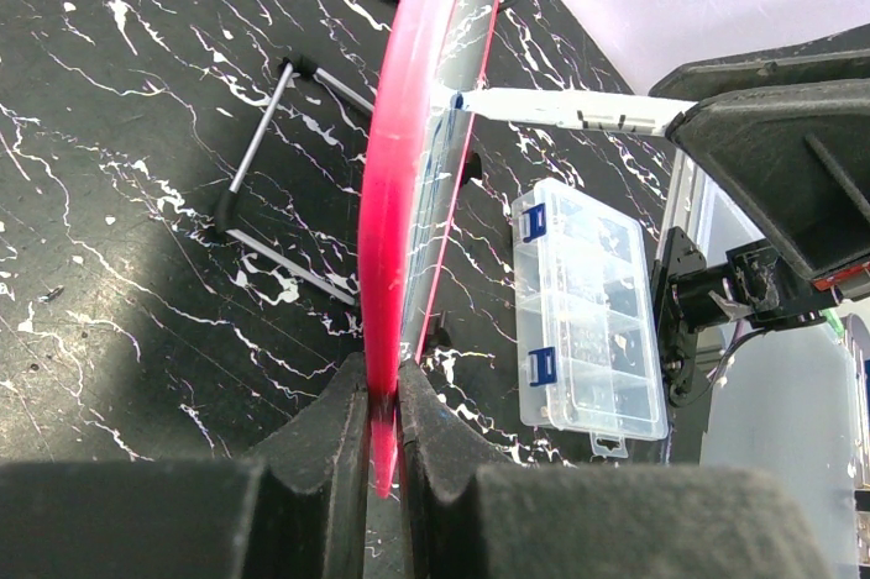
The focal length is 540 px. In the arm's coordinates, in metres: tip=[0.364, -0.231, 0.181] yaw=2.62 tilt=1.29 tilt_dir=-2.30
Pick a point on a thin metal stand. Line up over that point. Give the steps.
Thin metal stand: pixel (300, 67)
Going straight down, the gripper lands at: (206, 423)
Offset right in the image ≈ 0.033 m
Offset up in the image ≈ 0.242 m
Image right, in the arm's axes = (cos(yaw), sin(yaw)) = (cos(2.62), sin(2.62)) = (-0.867, 0.498)
Image up, in the arm's axes = (-sin(yaw), cos(yaw)) = (-0.498, -0.867)
Move = offset right × image right + offset up × image up = 0.033 × (-0.867, 0.498) + 0.242 × (-0.498, -0.867) = (-0.149, -0.193) m
New position = tip + move = (0.364, -0.231) + (-0.149, -0.193) = (0.215, -0.424) m
Length of the move = √((-0.149)² + (-0.193)²) = 0.244 m
Lined up to begin with (within 0.02 m)? 0.244 ≥ 0.02, so no
